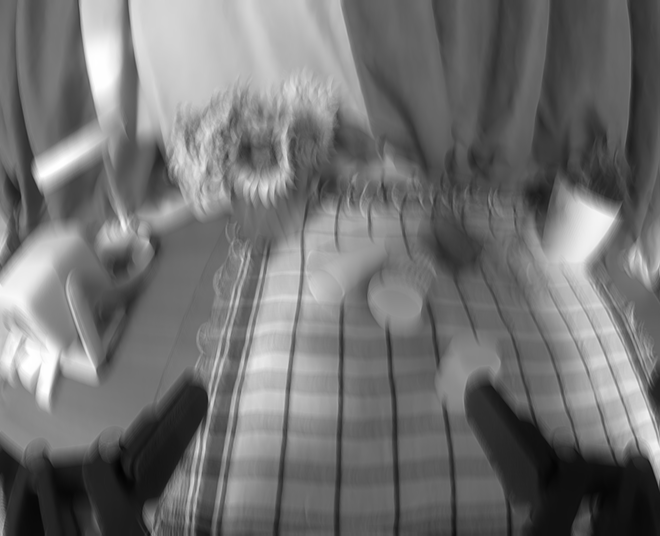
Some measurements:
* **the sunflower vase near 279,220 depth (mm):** 496
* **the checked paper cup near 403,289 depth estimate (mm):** 366
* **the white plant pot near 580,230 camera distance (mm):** 406
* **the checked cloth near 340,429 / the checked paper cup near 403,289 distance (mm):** 176
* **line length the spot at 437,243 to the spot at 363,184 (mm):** 200
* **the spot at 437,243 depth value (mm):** 492
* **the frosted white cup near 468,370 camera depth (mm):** 279
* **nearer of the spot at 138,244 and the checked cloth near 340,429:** checked cloth near 340,429
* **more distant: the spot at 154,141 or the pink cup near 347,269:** spot at 154,141
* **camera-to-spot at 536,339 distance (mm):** 366
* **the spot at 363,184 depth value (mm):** 604
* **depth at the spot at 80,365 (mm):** 348
